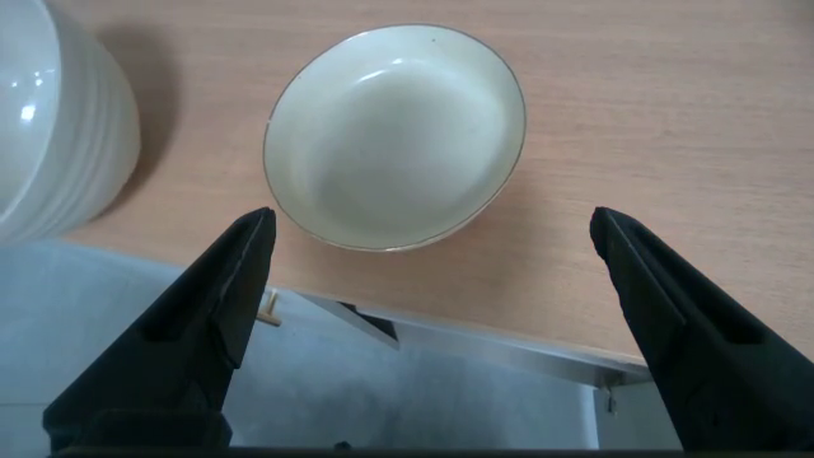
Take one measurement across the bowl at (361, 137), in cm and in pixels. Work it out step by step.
Real size ≈ 13.7 cm
Endpoints: (265, 137), (523, 137)
Size in pixels = 523 − 265 = 258 px
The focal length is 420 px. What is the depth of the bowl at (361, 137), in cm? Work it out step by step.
Depth = focal length × real size ÷ size in pixels = 420 × 13.7 ÷ 258 = 22.3 cm
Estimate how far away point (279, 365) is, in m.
1.002
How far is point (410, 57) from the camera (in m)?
0.234
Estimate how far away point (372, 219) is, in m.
0.203
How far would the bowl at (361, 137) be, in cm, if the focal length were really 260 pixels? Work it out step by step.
Depth = focal length × real size ÷ size in pixels = 260 × 13.7 ÷ 258 = 13.8 cm
